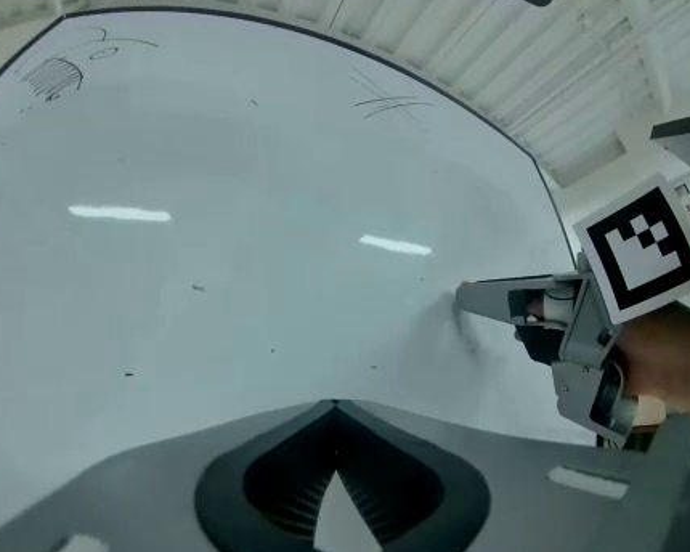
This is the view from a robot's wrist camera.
From where the picture was taken, point [408, 79] is about 40.0 centimeters away.
In this image, point [509, 243] is behind point [411, 334] by roughly 14.1 centimeters.
The estimated depth of point [469, 100] from the camera is 174.5 centimeters.
The camera is separated from point [190, 336] by 13.3 centimeters.
The distance from the camera to point [466, 345] is 23.2 centimeters.
Along the camera's viewing axis, point [283, 215] is 18.9 centimeters out.
The distance from point [469, 100] to point [466, 345] is 241.3 centimeters.
The 3D distance between point [190, 336] and point [283, 215] comes to 11.3 centimeters.
